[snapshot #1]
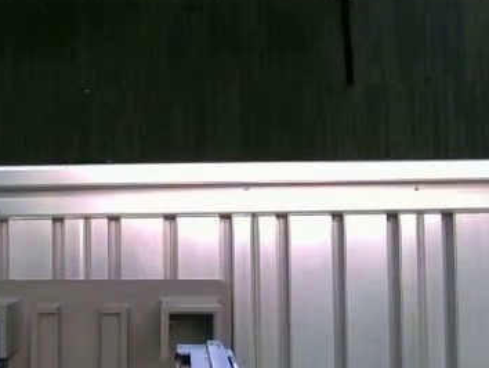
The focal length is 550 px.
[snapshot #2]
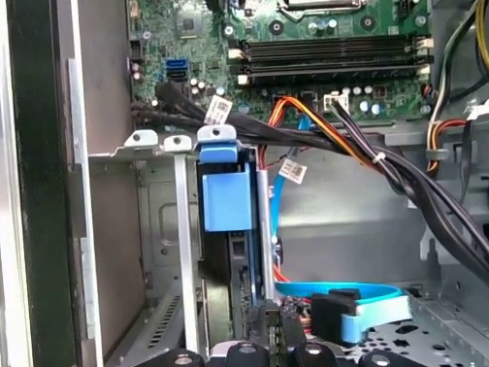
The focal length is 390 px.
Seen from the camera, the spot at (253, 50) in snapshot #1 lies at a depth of 120.3 cm.
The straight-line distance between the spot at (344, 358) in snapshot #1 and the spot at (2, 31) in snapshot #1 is 108.1 cm.
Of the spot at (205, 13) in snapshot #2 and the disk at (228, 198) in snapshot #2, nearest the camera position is the disk at (228, 198) in snapshot #2.
